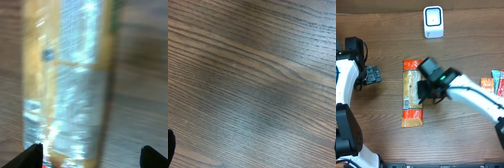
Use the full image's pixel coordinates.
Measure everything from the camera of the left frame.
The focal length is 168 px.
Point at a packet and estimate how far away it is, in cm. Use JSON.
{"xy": [66, 88], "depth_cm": 13.3}
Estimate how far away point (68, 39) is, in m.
0.124
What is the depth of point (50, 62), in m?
0.132
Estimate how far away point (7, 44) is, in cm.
18.5
